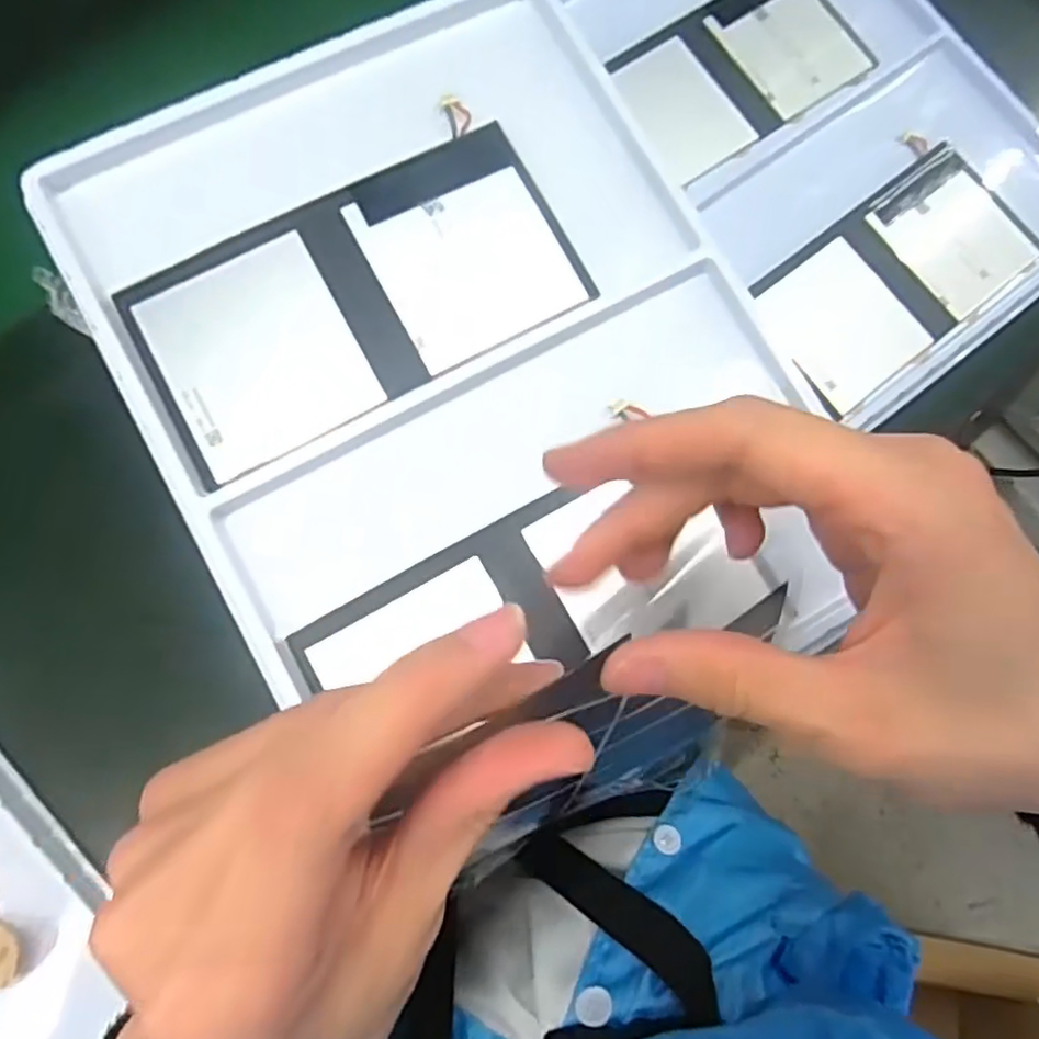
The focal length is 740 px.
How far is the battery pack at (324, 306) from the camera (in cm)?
30.5
